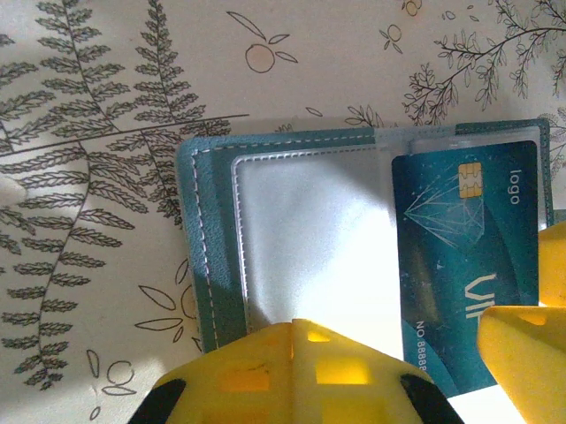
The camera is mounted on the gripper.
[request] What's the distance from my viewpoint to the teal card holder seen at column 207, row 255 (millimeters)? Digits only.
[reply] 86
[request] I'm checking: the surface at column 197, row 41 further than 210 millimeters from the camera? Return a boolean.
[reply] False
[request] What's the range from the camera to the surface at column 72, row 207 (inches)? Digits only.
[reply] 3.0
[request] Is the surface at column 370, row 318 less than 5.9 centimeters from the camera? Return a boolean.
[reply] False
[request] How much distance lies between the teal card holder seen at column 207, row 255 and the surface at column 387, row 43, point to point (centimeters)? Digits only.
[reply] 9.0
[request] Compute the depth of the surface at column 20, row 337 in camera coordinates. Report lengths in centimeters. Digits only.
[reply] 7.2
